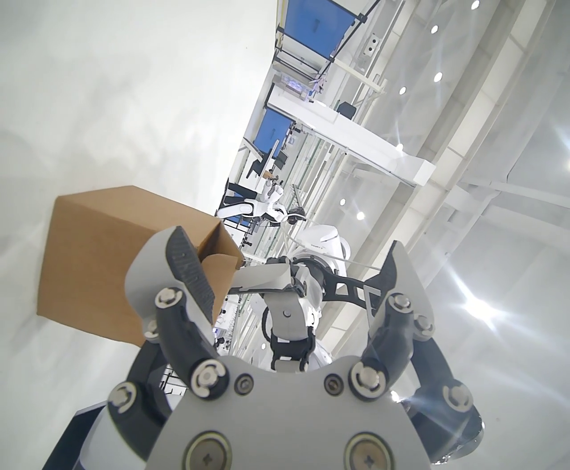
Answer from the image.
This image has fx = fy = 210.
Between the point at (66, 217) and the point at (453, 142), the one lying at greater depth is the point at (453, 142).
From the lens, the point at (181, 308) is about 0.08 metres away.
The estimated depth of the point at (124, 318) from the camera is 0.13 metres.
